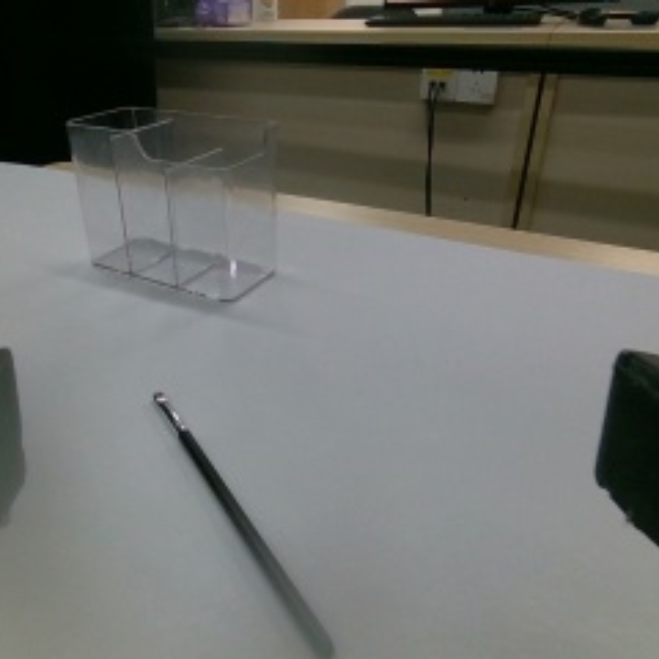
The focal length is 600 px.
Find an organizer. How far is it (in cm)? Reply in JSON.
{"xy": [177, 168], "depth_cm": 34.4}
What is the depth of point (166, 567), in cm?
20.6
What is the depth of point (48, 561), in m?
0.21
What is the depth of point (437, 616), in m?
0.18
